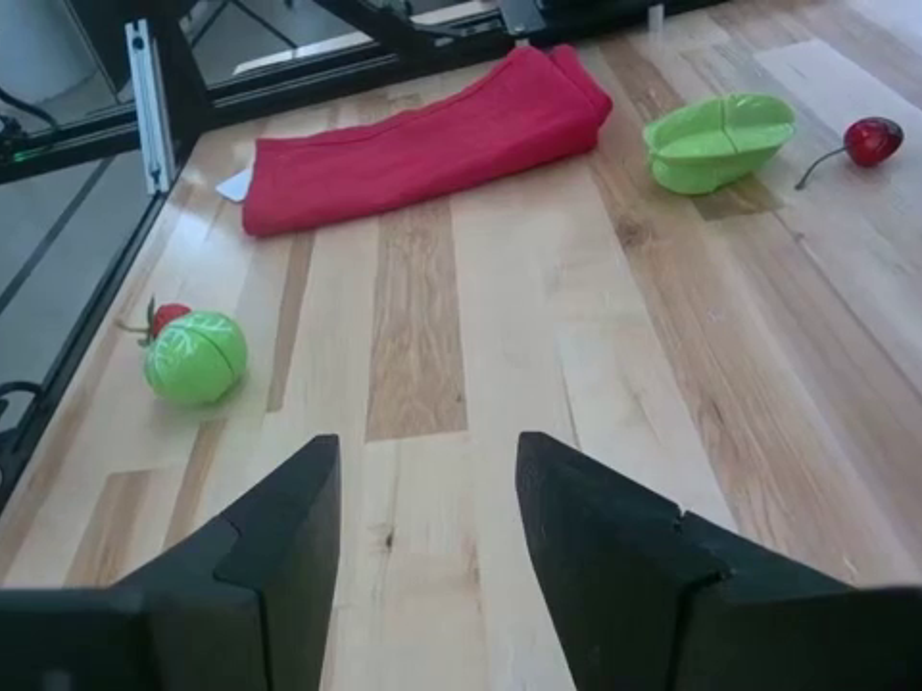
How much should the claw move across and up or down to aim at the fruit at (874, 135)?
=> Right: 24.0 centimeters; up: 4.8 centimeters
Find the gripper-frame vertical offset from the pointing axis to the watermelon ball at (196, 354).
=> Down: 5.1 centimeters
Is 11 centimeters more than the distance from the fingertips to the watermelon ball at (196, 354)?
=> No
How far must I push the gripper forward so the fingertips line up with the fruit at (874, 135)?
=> Roughly 23.3 centimeters
